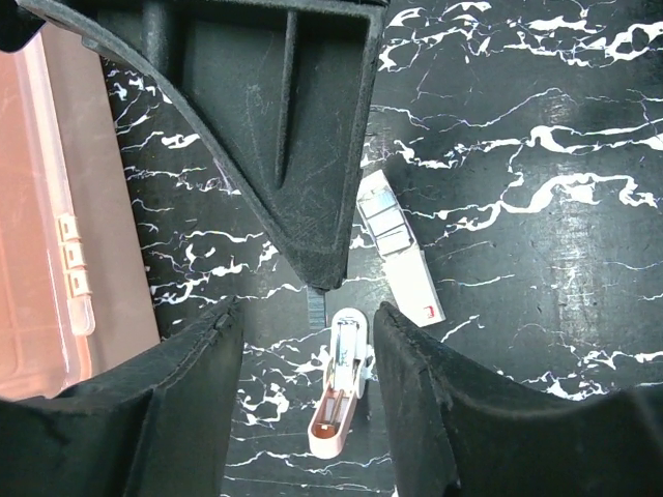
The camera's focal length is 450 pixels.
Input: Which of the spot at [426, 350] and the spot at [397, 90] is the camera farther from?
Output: spot at [397, 90]
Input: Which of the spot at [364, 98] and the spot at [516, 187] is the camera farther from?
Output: spot at [516, 187]
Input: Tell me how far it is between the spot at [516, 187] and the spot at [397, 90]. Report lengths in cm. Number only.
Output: 12.2
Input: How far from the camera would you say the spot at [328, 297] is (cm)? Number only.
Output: 36.3
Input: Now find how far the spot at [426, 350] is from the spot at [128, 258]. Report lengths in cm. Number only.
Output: 34.1
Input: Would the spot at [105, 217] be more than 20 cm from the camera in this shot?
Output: yes
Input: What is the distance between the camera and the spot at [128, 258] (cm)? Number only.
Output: 37.8
